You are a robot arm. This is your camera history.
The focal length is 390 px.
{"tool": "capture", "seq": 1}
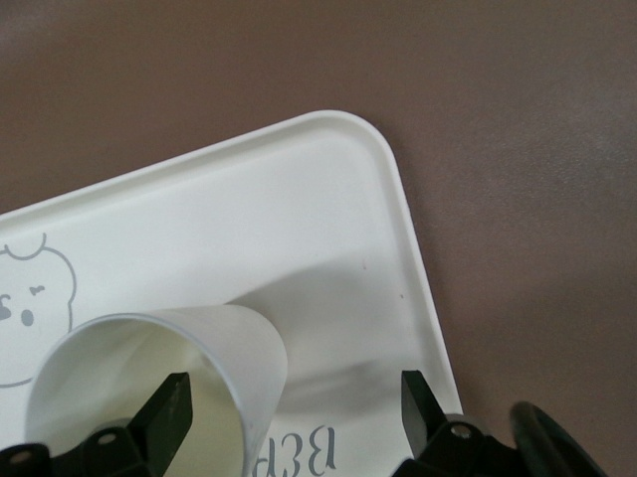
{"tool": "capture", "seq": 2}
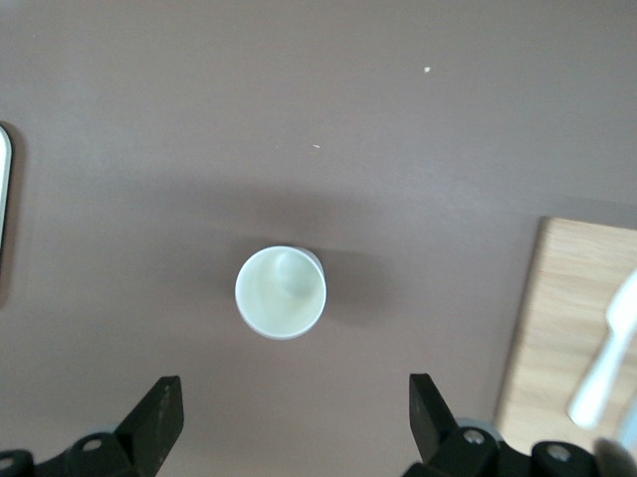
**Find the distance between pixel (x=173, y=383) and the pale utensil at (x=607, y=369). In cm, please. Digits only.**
39.5

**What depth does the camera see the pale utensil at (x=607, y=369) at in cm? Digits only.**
35.8

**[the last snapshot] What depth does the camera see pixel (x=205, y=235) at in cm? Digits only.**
40.2

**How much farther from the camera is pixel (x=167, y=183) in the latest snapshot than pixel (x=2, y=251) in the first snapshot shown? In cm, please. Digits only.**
18.0

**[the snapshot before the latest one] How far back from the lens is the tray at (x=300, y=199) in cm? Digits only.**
18.9

